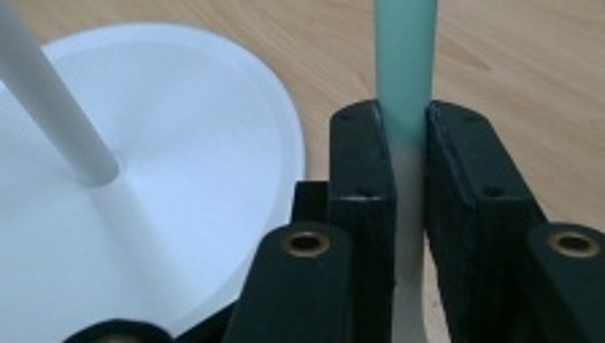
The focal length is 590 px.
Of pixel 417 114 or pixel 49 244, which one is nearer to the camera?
pixel 417 114

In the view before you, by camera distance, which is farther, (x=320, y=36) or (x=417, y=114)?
(x=320, y=36)

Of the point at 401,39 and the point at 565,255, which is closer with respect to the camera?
the point at 565,255

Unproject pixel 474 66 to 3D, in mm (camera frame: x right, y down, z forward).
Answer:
(101, -62, 332)

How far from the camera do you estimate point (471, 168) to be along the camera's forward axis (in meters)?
0.081

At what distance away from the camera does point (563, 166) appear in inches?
11.54

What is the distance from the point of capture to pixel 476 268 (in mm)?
77

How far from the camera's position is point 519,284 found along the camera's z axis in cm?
7.4

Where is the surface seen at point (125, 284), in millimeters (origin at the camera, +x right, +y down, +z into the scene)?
(-79, 50, 278)

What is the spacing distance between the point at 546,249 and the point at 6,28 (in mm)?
208

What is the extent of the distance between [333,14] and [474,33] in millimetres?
89

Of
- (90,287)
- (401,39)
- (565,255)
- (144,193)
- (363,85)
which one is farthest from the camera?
(363,85)

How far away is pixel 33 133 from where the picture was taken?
32.8 cm

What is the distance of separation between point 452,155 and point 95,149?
9.21 inches

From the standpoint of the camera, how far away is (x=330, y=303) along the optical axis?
6.2 cm

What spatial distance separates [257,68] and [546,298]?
284mm

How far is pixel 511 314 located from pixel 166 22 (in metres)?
0.338

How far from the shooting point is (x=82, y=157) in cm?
28.7

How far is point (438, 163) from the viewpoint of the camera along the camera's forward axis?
3.63 inches

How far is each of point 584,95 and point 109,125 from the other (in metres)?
0.262

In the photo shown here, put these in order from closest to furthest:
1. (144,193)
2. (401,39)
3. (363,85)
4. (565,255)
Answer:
1. (565,255)
2. (401,39)
3. (144,193)
4. (363,85)

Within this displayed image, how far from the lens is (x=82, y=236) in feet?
0.962

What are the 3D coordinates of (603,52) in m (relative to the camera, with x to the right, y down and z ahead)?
(0.178, -0.070, 0.327)
